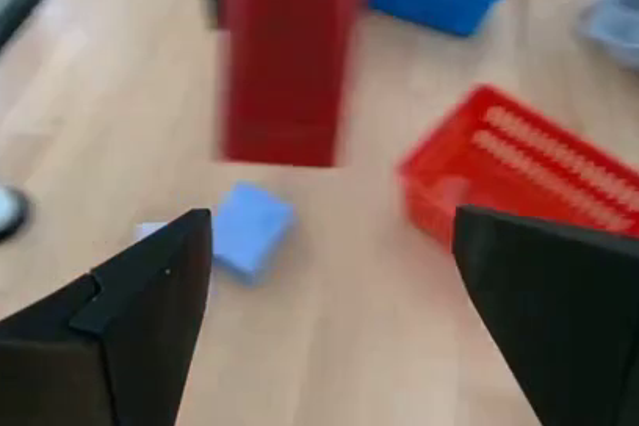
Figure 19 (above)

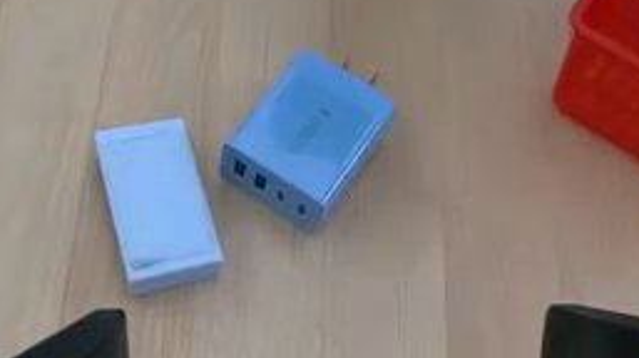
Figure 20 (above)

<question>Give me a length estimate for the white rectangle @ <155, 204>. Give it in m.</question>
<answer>0.063 m</answer>
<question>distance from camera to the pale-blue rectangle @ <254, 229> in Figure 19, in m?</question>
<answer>0.337 m</answer>
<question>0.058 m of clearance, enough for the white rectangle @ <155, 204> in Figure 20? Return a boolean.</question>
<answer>True</answer>
